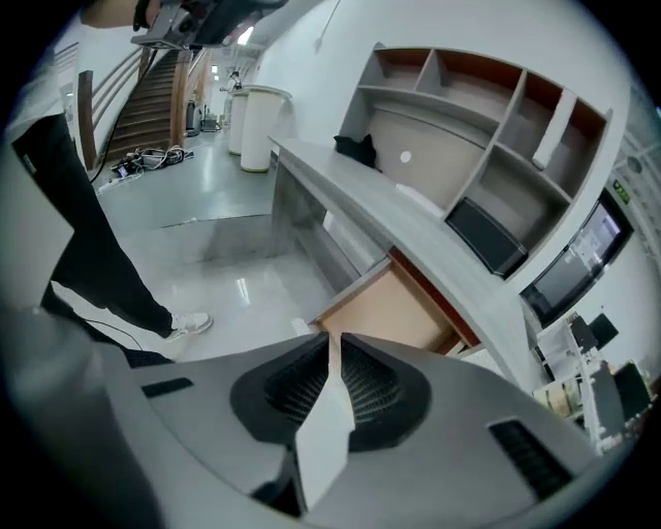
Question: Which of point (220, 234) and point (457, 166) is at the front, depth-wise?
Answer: point (457, 166)

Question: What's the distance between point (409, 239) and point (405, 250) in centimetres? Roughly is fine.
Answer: 3

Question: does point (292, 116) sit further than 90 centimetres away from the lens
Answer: Yep.

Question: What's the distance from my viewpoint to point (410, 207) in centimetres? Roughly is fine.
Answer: 37

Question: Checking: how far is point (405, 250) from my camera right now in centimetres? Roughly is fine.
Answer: 20

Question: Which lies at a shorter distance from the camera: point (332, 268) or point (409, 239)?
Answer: point (409, 239)

